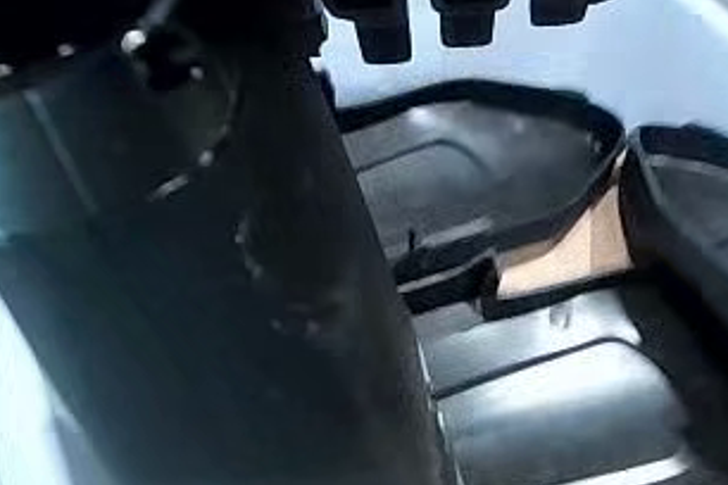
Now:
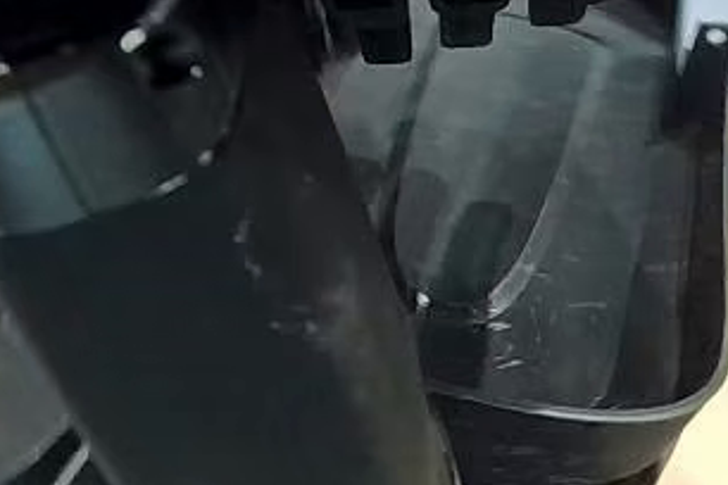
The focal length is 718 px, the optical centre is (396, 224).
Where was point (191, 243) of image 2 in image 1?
on the gripper
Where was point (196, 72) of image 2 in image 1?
on the gripper
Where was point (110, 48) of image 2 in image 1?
on the gripper
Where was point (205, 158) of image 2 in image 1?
on the gripper
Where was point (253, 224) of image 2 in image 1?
on the gripper
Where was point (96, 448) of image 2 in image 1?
on the gripper
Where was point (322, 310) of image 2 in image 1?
on the gripper
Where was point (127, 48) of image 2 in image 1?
on the gripper
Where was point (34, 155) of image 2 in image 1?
on the gripper
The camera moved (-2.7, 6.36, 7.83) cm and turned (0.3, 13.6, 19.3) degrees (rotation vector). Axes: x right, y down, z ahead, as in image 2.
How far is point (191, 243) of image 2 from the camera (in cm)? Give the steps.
In image 1: it moves with the camera, so can't triangulate
Estimated depth ≈ 5.7 cm
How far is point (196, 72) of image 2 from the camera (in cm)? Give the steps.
In image 1: it moves with the camera, so can't triangulate
Estimated depth ≈ 5.2 cm
